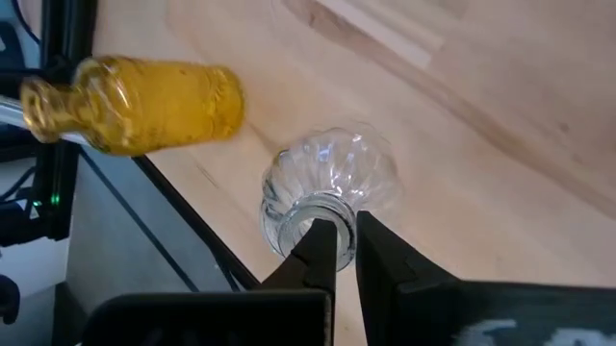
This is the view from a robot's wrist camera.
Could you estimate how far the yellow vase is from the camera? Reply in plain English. The camera is 19 cm from the yellow vase.
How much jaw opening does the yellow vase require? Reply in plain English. Around 6 cm across.
